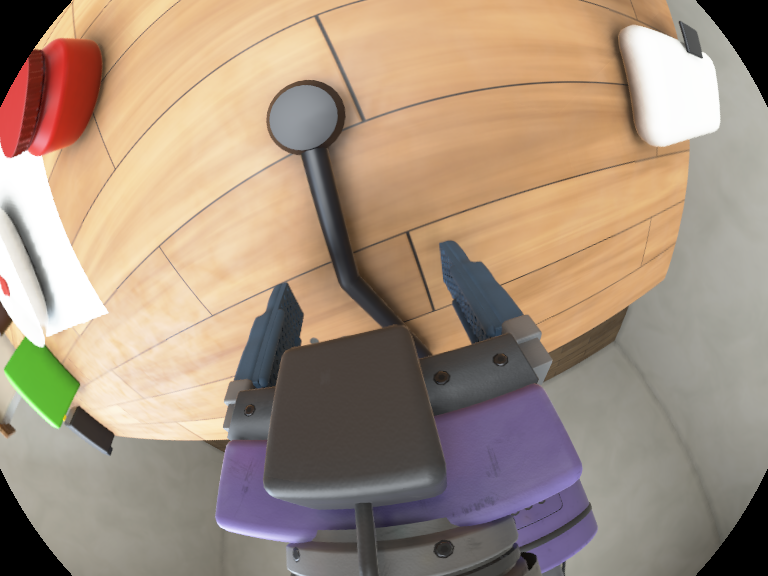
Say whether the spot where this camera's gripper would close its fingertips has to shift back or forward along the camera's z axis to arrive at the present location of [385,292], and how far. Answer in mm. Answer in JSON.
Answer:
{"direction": "forward", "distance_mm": 45}

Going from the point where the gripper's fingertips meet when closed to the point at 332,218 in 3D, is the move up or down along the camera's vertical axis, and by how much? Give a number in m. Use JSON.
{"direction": "up", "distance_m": 0.036}

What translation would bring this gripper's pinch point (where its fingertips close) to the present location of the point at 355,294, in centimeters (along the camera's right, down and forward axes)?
(-0.9, 0.9, 2.0)

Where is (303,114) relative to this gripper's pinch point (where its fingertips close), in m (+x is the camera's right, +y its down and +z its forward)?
(-0.030, -0.082, -0.054)

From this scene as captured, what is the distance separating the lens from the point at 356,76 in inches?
4.40

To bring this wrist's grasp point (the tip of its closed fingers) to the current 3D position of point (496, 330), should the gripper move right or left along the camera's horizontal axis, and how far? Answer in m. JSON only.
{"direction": "right", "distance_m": 0.052}

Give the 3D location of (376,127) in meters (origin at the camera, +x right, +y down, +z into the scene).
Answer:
(-0.004, -0.096, 0.132)

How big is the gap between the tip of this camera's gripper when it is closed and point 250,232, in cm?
8.9

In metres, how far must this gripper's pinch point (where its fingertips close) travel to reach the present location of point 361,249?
0.031

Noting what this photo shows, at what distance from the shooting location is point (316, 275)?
0.612 ft

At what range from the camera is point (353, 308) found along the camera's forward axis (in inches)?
8.21

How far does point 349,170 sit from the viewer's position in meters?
0.146

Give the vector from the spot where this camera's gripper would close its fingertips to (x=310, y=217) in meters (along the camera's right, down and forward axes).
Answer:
(-0.038, -0.042, 0.002)

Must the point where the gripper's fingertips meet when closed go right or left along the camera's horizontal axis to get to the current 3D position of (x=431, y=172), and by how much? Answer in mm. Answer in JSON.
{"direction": "right", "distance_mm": 41}

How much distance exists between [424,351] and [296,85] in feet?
0.740

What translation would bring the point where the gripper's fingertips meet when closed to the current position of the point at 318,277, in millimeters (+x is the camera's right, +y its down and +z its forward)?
(-38, -3, 30)

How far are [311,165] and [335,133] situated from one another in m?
0.022

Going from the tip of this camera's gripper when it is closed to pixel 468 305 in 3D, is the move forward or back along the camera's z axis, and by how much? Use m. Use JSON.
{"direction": "back", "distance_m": 0.041}

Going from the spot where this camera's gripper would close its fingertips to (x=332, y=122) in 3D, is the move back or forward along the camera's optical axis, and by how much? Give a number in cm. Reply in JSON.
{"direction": "back", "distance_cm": 4.8}
